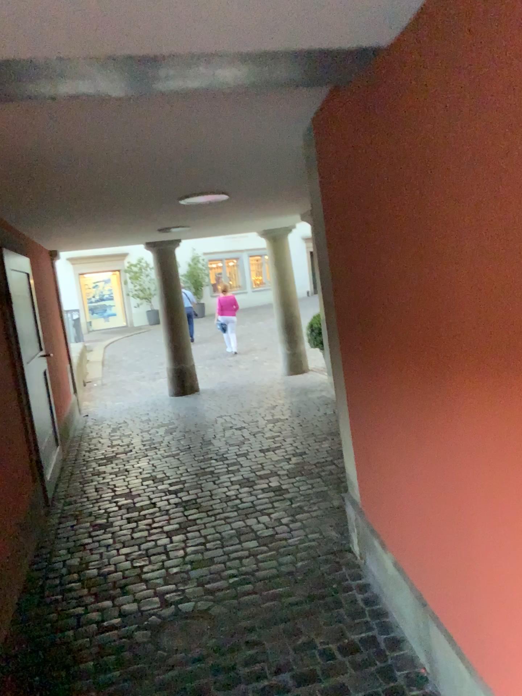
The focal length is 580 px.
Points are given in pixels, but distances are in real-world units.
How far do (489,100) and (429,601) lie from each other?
4.90ft

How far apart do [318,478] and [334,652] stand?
6.21 ft

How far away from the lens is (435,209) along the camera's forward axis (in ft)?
4.58

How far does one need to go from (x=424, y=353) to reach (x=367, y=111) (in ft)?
2.49

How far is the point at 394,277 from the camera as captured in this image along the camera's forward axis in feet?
5.77

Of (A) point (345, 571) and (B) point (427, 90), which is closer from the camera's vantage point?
(B) point (427, 90)

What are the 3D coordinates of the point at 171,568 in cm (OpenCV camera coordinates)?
(-45, 116, 293)

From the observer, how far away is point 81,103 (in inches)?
73.6

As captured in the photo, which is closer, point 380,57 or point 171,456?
point 380,57

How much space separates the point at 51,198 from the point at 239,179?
3.96 feet

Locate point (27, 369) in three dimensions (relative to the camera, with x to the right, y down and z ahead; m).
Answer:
(-1.68, 0.21, 4.17)

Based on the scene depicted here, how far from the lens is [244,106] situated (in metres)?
2.16

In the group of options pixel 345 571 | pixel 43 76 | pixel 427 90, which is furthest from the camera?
pixel 345 571

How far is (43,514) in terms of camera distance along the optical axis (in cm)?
386

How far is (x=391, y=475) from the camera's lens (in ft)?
6.84

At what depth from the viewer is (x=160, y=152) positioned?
2.75 metres

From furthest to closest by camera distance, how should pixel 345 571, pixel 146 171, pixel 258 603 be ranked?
1. pixel 146 171
2. pixel 345 571
3. pixel 258 603

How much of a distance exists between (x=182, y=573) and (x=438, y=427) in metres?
1.79

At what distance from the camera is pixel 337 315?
2.55m

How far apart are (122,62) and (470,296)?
105 centimetres

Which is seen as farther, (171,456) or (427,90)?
(171,456)

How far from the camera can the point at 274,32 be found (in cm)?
139

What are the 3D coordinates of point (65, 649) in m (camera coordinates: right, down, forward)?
(-0.79, 1.26, 2.34)
